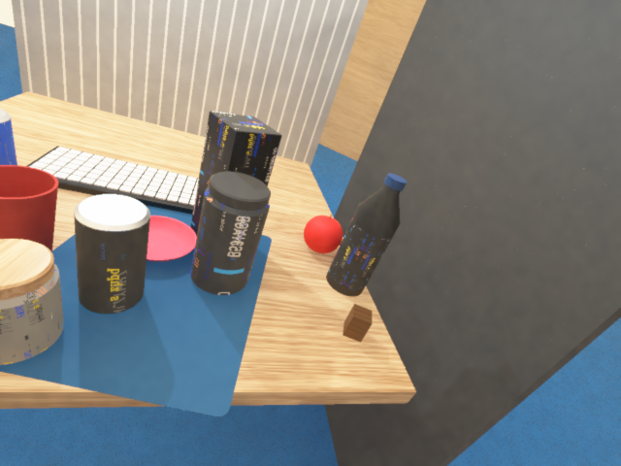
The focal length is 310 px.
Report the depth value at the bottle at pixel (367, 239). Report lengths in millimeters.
470
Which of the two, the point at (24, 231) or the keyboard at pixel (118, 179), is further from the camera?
keyboard at pixel (118, 179)
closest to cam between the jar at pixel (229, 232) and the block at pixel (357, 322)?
jar
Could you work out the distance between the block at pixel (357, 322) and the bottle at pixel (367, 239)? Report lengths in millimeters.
122
